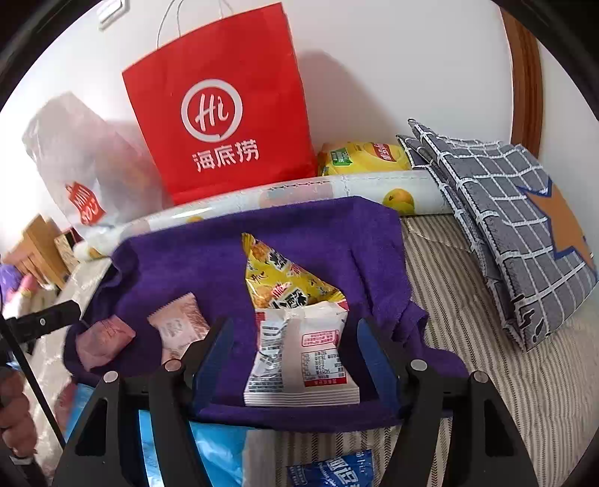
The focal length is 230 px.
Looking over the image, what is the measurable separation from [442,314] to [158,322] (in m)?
0.252

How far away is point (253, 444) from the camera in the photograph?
8.5cm

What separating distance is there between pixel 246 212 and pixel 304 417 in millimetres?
213

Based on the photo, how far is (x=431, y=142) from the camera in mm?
208

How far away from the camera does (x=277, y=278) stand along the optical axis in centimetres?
16.5

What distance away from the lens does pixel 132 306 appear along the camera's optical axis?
222 millimetres

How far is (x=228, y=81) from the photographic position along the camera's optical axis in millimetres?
195

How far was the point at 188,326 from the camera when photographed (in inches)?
6.80

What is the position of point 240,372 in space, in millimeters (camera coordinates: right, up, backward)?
(-42, -84, -155)

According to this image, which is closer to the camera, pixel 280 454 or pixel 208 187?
pixel 280 454

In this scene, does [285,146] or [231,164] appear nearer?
[285,146]

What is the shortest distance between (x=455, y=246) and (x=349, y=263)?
0.435 feet

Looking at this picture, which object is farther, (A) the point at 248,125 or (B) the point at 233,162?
(B) the point at 233,162

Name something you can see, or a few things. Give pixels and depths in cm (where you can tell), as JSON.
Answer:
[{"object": "yellow triangular packet", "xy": [281, 277], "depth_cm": 16.5}, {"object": "red paper bag", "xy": [225, 109], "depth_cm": 22.2}, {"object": "purple towel", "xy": [318, 232], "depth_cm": 24.8}, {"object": "grey checked fabric bag", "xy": [505, 232]}, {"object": "fruit-print roll", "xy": [300, 191], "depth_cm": 25.0}]

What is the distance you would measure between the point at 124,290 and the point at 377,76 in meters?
0.496

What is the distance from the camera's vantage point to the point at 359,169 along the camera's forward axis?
0.920ft

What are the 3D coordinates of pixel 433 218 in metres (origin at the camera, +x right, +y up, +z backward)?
(0.175, 0.053, -0.253)

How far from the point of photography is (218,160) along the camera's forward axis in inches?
10.73
